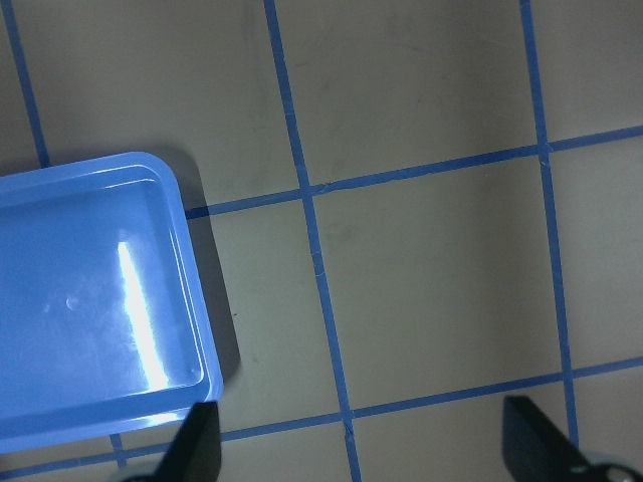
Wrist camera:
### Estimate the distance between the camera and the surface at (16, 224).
Approximately 463 mm.

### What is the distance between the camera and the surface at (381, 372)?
Approximately 492 mm.

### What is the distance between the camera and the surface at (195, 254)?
Approximately 471 mm.

